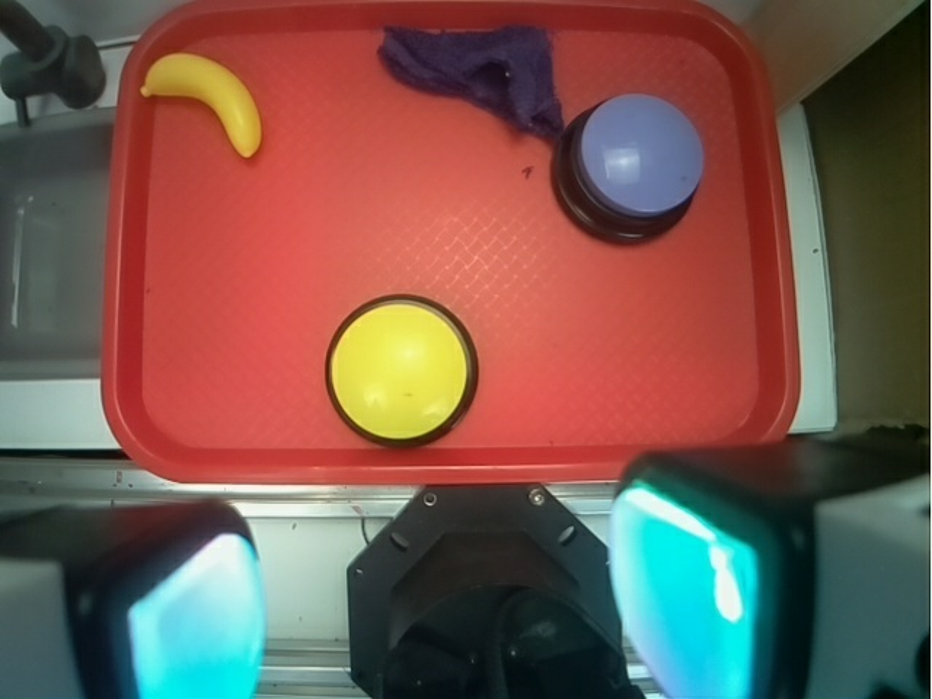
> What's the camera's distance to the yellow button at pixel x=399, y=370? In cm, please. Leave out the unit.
25.0
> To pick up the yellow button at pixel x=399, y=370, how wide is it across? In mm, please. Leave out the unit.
80
